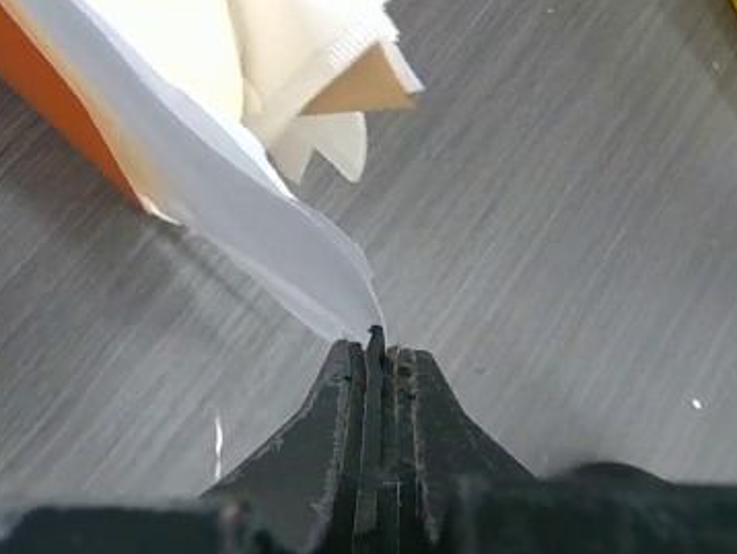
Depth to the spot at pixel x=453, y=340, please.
Depth: 334mm.
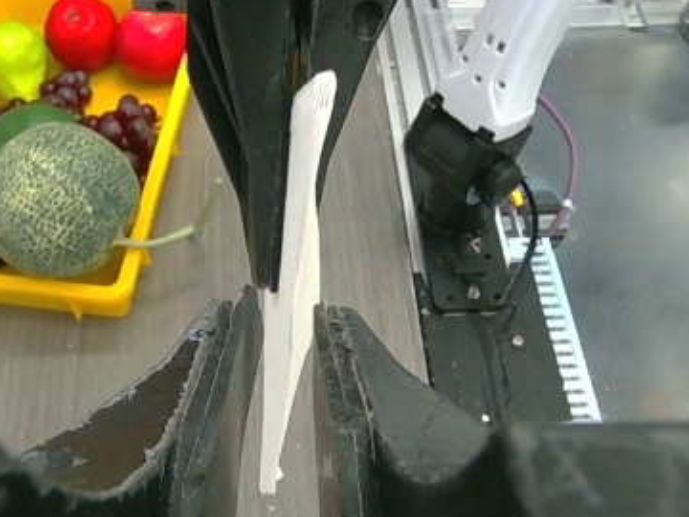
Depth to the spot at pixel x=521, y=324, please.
Depth: 644mm.
